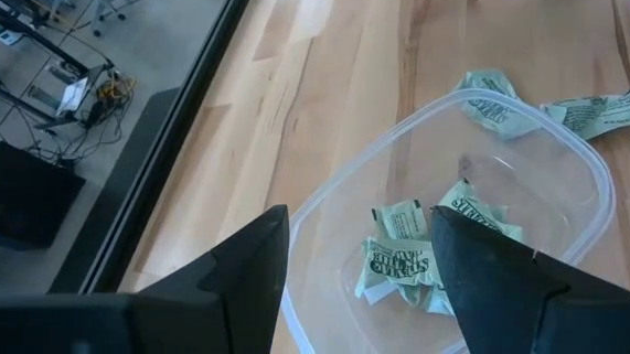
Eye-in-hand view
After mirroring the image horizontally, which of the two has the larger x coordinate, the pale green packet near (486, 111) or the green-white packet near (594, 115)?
the pale green packet
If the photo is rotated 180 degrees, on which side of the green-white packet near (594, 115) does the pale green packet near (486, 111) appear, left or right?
right
